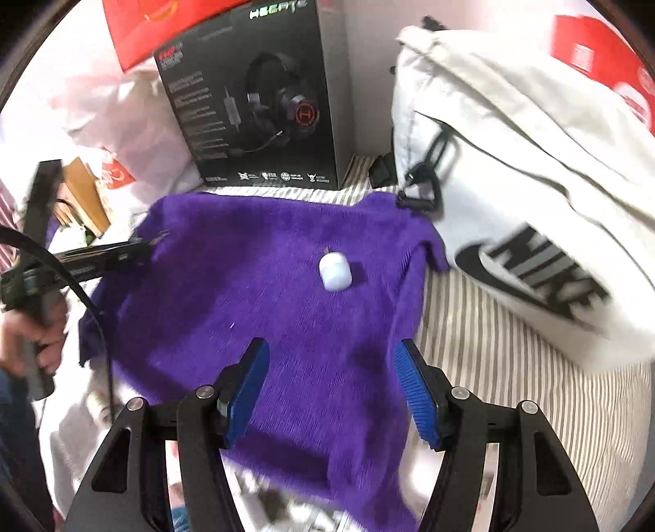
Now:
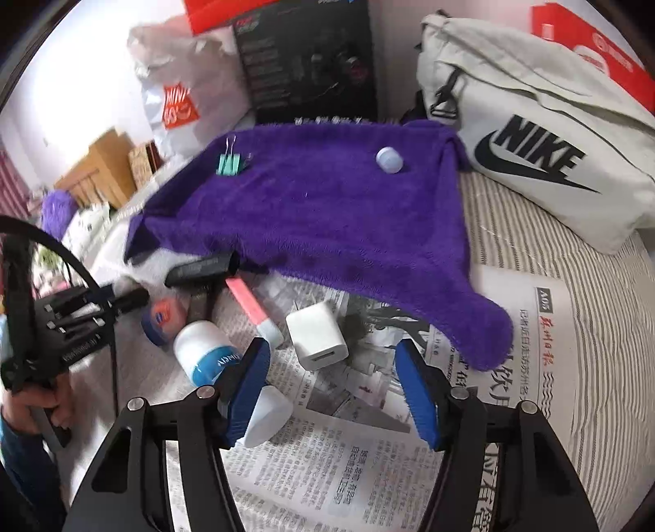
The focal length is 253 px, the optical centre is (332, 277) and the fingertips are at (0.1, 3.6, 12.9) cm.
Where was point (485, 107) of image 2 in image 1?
[481, 202]
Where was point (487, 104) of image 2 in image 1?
[485, 198]
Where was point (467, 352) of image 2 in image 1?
out of view
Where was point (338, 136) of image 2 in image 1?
[278, 218]
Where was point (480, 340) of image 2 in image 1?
out of view
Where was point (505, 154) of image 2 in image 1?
[499, 271]
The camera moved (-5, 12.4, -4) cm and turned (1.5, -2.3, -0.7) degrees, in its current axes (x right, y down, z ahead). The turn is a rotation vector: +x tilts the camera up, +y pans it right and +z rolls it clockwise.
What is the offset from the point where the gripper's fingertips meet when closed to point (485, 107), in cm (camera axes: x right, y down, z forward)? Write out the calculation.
Same point in image 1: (481, 202)
Lens distortion: too large to triangulate
Estimated depth ≈ 17.1 cm
Right of the camera ≈ 15.0 cm
Down from the camera ≈ -16.7 cm
Offset = (right, down, depth) - fingertips = (15.0, -16.7, 17.1) - (0.1, 3.6, 12.9) = (14.9, -20.3, 4.2) cm
Between the fingers? no
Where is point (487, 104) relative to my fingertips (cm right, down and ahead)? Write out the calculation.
Same point in image 1: (485, 198)
Lens distortion: too large to triangulate
Estimated depth ≈ 16.7 cm
Right of the camera ≈ 15.1 cm
Down from the camera ≈ -16.8 cm
Offset = (right, down, depth) - fingertips = (15.1, -16.8, 16.7) - (0.1, 3.6, 12.9) = (15.0, -20.4, 3.8) cm
Between the fingers? no
